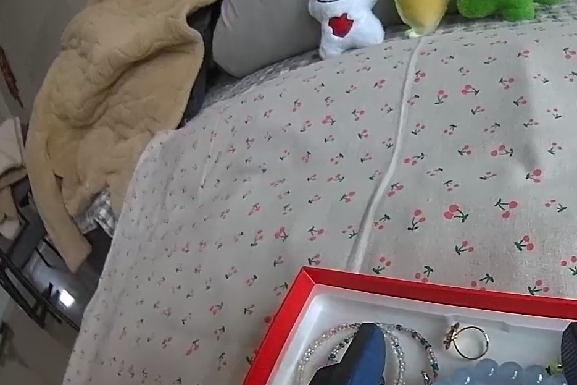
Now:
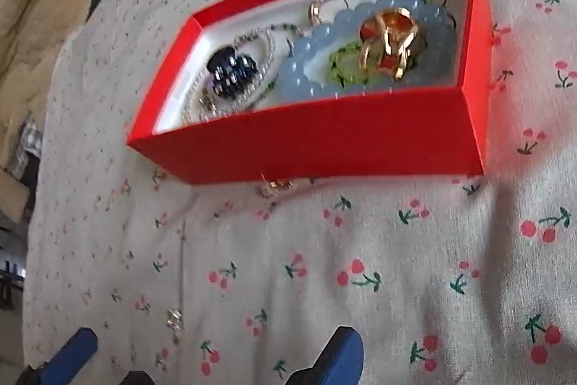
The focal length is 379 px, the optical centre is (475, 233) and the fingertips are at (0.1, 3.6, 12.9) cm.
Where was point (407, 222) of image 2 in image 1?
out of view
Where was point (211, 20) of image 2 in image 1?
[326, 282]
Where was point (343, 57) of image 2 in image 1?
out of view
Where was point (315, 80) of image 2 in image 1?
out of view
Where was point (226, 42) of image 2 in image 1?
[344, 319]
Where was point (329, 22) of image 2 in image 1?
[469, 367]
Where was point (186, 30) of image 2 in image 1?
[298, 281]
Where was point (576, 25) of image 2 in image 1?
out of view
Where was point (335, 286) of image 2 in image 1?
out of view
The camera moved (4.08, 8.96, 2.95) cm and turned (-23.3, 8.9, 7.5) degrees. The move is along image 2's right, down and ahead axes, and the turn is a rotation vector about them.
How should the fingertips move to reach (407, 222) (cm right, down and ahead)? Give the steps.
Match in image 1: out of view, so can't triangulate
Depth by eye ≈ 15.3 cm
Right of the camera = (x − centre x) × depth / focal length = (407 − 475) × 15.3 / 379 = -2.7 cm
Down from the camera = (y − centre y) × depth / focal length = (222 − 233) × 15.3 / 379 = -0.4 cm
From the fingertips = (right, down, depth) − fingertips = (-2.7, -0.4, 15.3) − (0.1, 3.6, 12.9) = (-2.8, -4.0, 2.4) cm
Between the fingers? no
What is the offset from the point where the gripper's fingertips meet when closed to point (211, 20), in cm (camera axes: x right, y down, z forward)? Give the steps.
Match in image 1: (326, 282)
Lens distortion: too large to triangulate
Depth by eye ≈ 16.2 cm
Right of the camera ≈ -16.2 cm
Down from the camera ≈ -13.0 cm
From the fingertips = (right, down, depth) − fingertips = (-16.2, -13.0, 16.2) − (0.1, 3.6, 12.9) = (-16.3, -16.6, 3.3) cm
Between the fingers? no
